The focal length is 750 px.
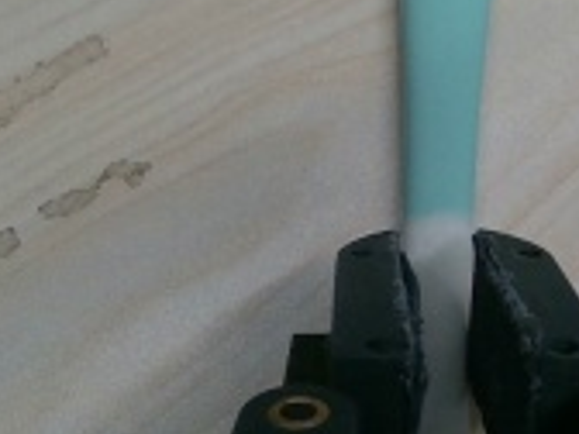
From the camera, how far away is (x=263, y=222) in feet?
0.402

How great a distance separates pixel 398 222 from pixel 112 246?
0.046m

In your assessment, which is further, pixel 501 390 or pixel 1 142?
pixel 1 142

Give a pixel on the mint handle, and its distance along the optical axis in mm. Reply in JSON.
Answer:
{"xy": [442, 43], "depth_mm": 133}

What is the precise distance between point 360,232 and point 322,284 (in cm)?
1.0

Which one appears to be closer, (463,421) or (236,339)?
(463,421)

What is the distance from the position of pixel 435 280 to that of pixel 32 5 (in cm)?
9.5

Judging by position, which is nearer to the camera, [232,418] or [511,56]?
[232,418]

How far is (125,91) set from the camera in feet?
0.444

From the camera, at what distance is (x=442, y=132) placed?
0.409 ft

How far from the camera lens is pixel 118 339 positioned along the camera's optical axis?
116 millimetres

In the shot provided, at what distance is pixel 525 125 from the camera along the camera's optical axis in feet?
0.417

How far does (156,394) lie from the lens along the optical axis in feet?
0.365

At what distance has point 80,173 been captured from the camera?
0.422 ft

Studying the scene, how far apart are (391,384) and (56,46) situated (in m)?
0.097

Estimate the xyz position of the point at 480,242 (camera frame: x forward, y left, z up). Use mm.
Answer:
(93, -24, -3)

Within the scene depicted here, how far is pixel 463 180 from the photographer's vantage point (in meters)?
0.116

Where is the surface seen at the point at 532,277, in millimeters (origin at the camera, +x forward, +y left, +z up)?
(85, -28, -7)
